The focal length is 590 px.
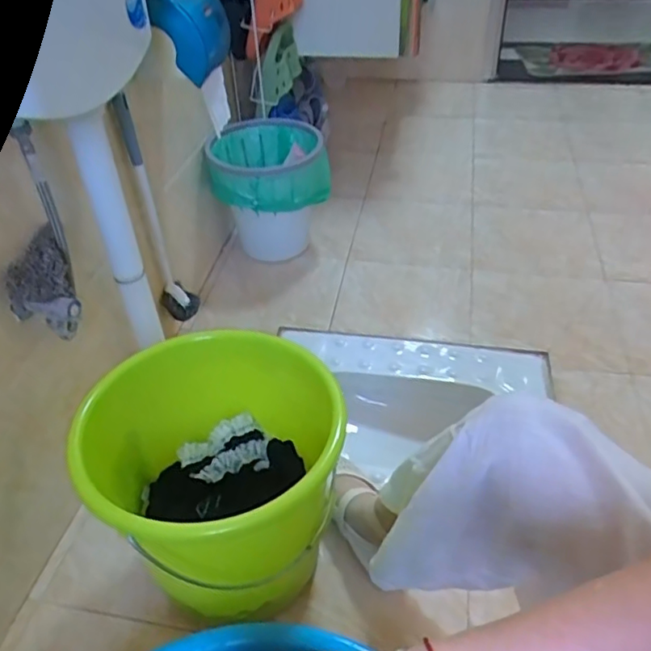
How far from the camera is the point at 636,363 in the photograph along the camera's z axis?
116.9 cm

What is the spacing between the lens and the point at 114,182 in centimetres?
82.9

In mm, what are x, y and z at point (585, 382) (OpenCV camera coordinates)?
(504, 110, 1134)

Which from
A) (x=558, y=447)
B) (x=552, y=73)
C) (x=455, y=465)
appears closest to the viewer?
(x=558, y=447)

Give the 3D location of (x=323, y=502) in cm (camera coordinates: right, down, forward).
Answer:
(-0.3, 23.5, 77.9)

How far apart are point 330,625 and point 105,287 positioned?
2.036 ft

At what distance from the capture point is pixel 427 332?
4.090ft

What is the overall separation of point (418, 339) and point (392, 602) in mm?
560

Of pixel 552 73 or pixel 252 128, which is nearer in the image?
pixel 252 128

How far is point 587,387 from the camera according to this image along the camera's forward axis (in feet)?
3.715

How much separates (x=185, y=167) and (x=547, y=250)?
86.6cm

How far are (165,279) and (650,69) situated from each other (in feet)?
7.049

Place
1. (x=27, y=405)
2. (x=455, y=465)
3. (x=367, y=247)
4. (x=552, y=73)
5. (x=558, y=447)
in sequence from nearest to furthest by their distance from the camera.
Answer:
(x=558, y=447) → (x=455, y=465) → (x=27, y=405) → (x=367, y=247) → (x=552, y=73)

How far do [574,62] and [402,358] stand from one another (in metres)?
1.811

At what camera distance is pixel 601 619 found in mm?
311

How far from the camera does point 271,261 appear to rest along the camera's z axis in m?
1.434

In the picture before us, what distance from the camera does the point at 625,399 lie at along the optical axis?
3.572 ft

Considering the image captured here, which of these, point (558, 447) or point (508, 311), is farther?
point (508, 311)

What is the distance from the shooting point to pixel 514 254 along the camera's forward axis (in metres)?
1.415

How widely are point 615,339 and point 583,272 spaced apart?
0.193 metres

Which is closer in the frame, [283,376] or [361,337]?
[283,376]

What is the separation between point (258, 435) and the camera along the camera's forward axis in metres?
0.863

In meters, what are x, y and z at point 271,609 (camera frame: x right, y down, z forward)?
(-0.070, 0.373, 0.770)
